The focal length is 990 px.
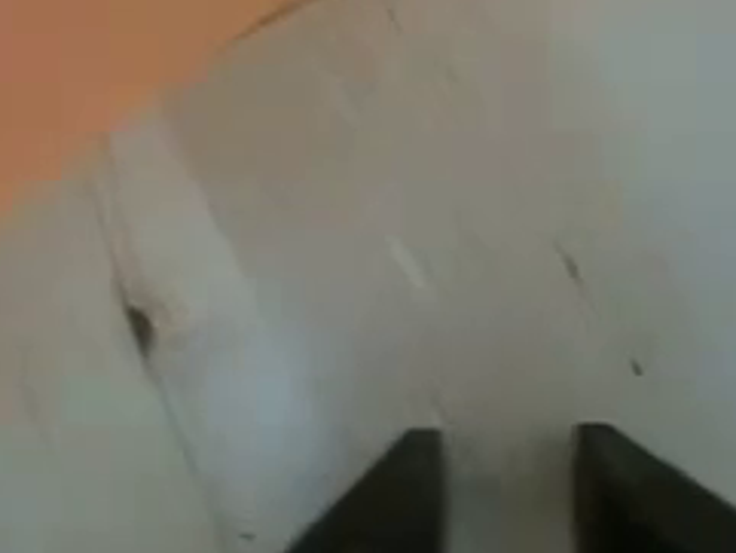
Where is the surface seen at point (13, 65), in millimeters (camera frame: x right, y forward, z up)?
(-38, 108, 23)

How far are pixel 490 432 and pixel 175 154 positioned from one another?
44 millimetres

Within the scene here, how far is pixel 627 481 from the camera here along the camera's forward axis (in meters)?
0.088

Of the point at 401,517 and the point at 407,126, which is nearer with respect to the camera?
the point at 401,517

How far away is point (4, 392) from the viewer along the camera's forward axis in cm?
10.5

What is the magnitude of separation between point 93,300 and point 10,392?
0.042 ft

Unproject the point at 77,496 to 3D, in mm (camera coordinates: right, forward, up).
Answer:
(-30, 104, -23)

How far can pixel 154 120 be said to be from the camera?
0.106 m

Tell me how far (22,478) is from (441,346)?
46 millimetres

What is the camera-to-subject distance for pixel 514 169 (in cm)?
10.3

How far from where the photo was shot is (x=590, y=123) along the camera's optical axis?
0.103 meters

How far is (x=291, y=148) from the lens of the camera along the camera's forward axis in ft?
0.345

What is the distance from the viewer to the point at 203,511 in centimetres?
10.3

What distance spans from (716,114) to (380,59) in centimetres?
3.6

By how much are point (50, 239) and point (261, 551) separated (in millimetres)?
40

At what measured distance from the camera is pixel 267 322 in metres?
0.104

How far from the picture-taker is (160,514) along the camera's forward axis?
10.3 centimetres

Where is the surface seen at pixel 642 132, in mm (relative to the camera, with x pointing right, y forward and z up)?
(29, 103, 15)

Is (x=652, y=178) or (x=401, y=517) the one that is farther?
(x=652, y=178)
